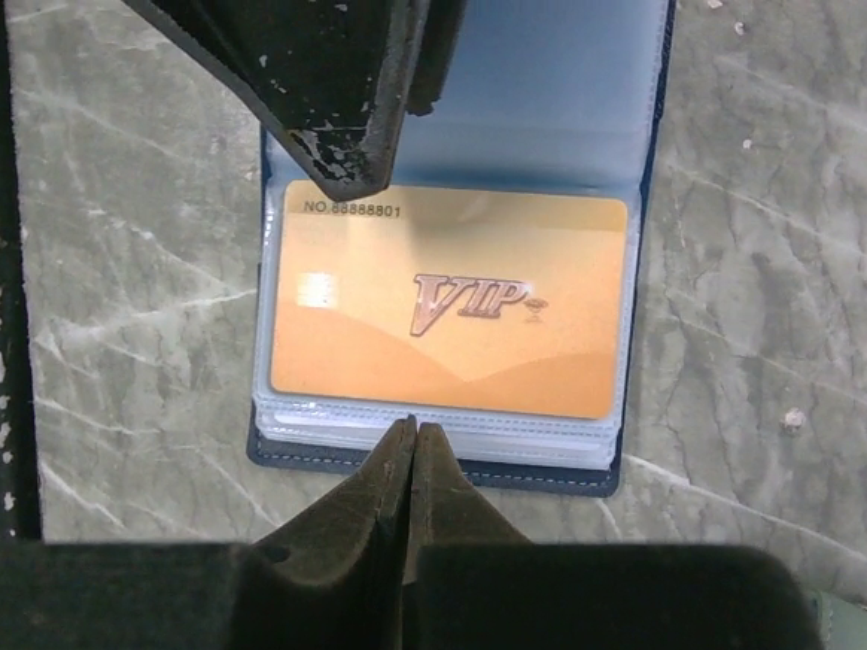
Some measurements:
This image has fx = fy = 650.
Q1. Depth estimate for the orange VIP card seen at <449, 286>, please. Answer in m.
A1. 0.161 m

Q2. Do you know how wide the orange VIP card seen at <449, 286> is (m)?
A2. 0.053 m

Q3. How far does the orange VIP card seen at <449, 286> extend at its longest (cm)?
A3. 8.6 cm

